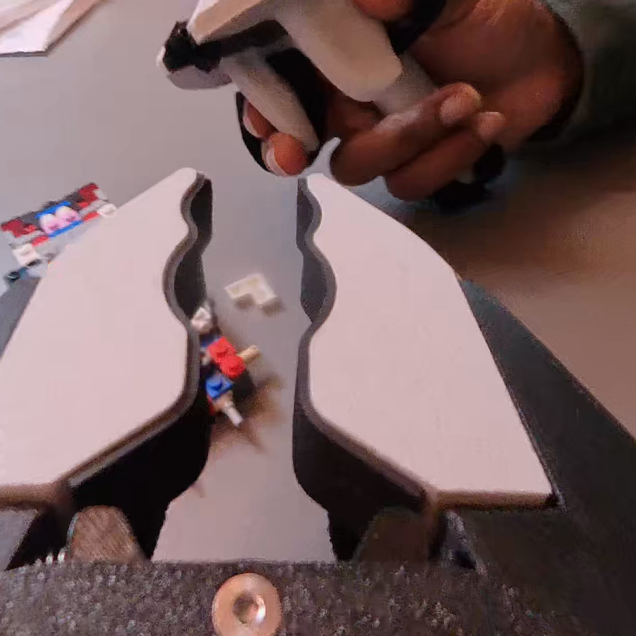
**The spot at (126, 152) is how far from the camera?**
Roughly 0.308 m

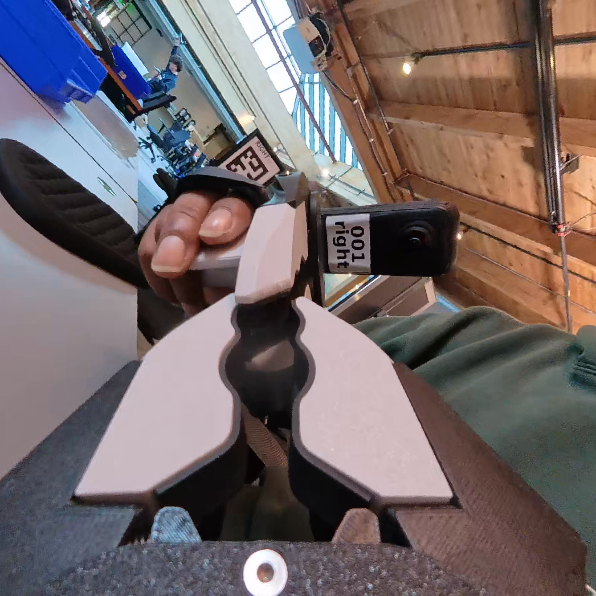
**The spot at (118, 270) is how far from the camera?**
Roughly 0.355 m

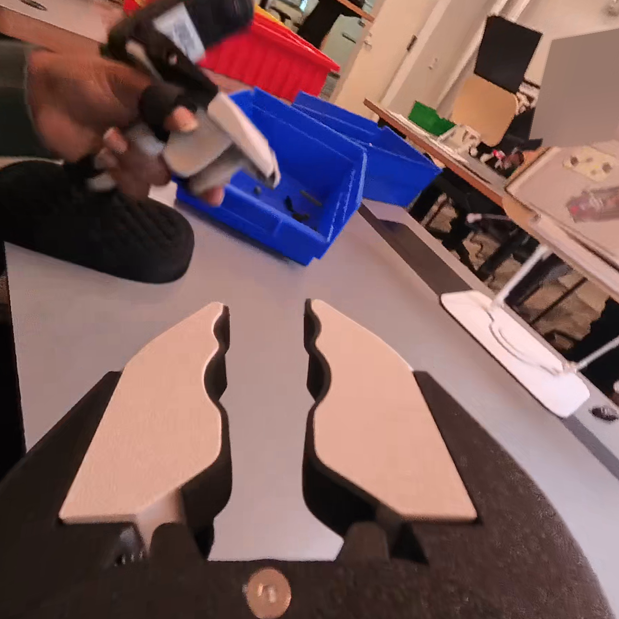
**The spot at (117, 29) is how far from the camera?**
Roughly 0.273 m

